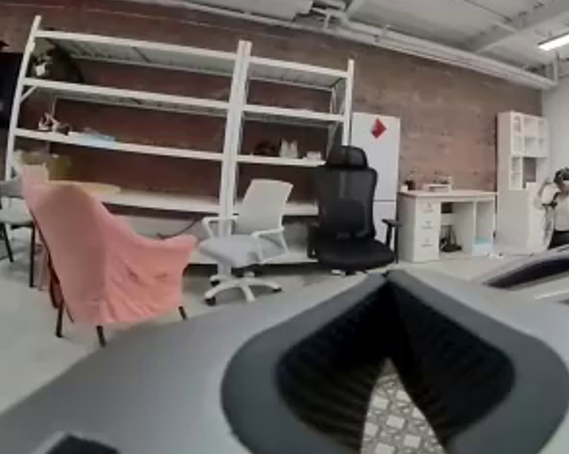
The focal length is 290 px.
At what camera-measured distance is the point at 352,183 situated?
218.8 cm

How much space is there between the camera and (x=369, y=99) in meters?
3.02

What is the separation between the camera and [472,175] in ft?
11.24

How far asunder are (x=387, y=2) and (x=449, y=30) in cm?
102.0

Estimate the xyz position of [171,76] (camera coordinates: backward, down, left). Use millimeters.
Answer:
(-2705, -1400, 1196)

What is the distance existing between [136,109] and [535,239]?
195.18 inches

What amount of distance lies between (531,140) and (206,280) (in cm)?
455.0

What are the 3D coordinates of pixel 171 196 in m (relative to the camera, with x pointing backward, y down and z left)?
(-2.709, -0.234, 1.010)

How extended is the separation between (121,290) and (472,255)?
3.34 meters

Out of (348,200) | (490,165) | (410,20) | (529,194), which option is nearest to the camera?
(348,200)

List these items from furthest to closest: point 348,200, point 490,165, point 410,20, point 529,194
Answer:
point 490,165, point 529,194, point 410,20, point 348,200

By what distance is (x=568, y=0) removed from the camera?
133.2cm

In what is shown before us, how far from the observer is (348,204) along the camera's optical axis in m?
2.20

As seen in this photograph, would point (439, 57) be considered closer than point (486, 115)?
Yes

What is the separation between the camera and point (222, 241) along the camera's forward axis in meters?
2.15

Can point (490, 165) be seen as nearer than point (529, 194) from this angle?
No

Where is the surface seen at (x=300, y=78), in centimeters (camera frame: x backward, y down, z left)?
(-259.8, -140.8, -9.7)

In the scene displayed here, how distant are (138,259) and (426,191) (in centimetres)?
291.2

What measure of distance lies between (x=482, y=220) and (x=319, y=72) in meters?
2.71

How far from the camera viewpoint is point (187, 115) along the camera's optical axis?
2.78 metres

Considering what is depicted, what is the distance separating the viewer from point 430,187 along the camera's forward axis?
126.89 inches

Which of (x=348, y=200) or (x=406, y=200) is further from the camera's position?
(x=406, y=200)

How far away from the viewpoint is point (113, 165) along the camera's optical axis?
2.76 m
